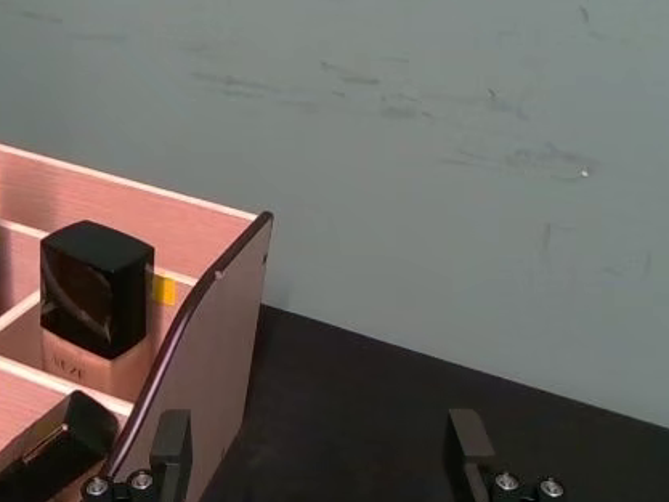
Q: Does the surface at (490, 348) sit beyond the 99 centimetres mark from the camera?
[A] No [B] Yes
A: A
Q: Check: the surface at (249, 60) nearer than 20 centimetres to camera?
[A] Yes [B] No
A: B
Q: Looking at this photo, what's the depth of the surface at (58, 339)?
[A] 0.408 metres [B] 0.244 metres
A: B
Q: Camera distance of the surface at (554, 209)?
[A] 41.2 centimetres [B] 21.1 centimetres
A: A
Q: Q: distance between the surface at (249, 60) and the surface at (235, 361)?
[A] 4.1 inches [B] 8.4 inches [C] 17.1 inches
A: B
